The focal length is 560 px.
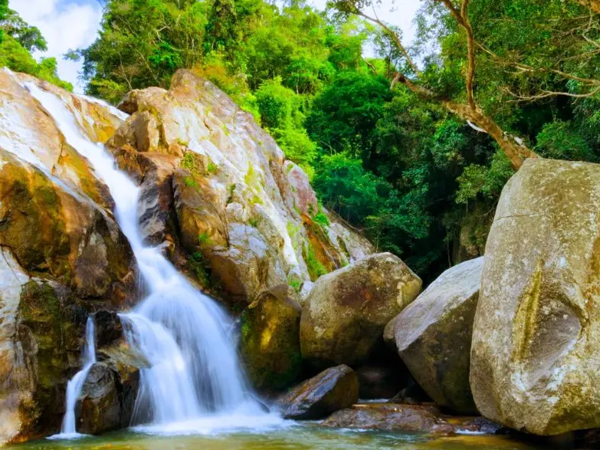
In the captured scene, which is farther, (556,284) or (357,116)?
(357,116)

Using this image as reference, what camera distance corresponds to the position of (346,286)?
34.9 ft

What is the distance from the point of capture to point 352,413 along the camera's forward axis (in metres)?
9.13

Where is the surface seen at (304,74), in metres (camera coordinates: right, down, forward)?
(0.31, -9.26, 34.36)

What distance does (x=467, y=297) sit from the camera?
27.5 ft

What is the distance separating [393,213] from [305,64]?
1285cm

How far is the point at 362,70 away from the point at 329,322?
29.8 m

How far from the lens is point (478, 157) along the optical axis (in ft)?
73.0

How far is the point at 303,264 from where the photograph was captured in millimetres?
18416

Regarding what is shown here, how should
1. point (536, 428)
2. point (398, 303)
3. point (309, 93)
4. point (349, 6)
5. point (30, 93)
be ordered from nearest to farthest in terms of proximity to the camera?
1. point (536, 428)
2. point (349, 6)
3. point (398, 303)
4. point (30, 93)
5. point (309, 93)

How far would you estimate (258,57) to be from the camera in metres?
34.6

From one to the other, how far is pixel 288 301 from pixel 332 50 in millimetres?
31350

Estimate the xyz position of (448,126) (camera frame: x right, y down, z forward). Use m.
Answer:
(6.19, -4.11, 22.79)

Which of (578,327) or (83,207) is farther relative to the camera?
(83,207)

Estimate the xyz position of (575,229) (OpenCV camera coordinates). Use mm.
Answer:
(3341, 56, 6567)

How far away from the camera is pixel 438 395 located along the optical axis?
29.5ft

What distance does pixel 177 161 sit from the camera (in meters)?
16.8

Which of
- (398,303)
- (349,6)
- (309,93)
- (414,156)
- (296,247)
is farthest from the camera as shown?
(309,93)

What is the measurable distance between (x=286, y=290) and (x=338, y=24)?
107 ft

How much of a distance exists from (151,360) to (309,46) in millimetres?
32551

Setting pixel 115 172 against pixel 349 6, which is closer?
pixel 349 6

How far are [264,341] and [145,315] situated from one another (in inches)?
96.5

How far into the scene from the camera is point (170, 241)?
45.5ft
